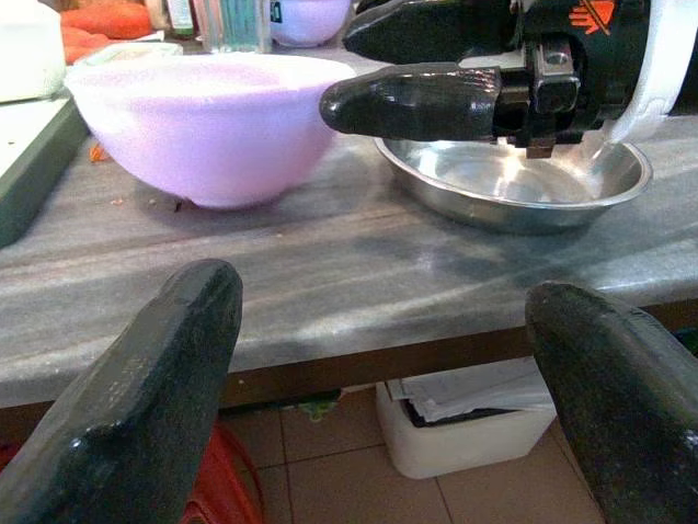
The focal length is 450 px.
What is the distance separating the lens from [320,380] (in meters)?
0.200

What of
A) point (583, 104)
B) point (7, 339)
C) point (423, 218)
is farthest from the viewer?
point (423, 218)

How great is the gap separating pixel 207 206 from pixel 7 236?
0.095m

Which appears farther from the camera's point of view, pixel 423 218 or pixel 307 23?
pixel 307 23

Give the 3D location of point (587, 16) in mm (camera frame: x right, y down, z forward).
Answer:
(68, -70, 126)

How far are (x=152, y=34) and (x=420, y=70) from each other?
585 mm

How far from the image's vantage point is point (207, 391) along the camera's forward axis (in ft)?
0.261

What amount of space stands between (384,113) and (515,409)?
2.328ft

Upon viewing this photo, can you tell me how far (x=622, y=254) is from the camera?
0.224 m

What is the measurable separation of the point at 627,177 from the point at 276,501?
0.825 m

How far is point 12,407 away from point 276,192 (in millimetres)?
144

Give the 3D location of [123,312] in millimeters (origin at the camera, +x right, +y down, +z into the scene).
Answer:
(-93, 21, 186)

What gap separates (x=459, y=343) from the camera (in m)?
0.204

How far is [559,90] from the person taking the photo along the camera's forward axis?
0.129 meters

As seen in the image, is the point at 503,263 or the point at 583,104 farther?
the point at 503,263

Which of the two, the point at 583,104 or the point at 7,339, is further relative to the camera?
the point at 7,339

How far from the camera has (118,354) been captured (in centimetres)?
6.5

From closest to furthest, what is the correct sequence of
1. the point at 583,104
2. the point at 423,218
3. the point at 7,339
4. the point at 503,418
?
the point at 583,104 → the point at 7,339 → the point at 423,218 → the point at 503,418

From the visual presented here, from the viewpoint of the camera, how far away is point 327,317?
0.609 ft

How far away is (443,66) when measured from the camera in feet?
0.494

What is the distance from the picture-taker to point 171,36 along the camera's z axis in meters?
0.613

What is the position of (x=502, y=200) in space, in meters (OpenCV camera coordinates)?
(0.074, -0.030, 0.213)
